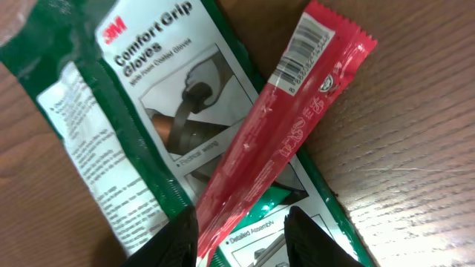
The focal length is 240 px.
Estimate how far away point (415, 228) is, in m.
0.108
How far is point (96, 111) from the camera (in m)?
0.139
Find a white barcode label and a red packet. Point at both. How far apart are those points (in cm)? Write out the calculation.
White barcode label: pixel (312, 36), depth ~ 9.4 cm
Red packet: pixel (330, 47), depth ~ 9.2 cm
Difference across the image ~ 0.8 cm
Depth difference = 9.4 - 9.2 = 0.2 cm
Total distance = sqrt(difference across the image**2 + depth difference**2) = sqrt(0.8**2 + 0.2**2) = 0.8 cm
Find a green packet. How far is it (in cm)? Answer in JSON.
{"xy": [141, 80], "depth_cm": 12.5}
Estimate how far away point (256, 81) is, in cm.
11.5
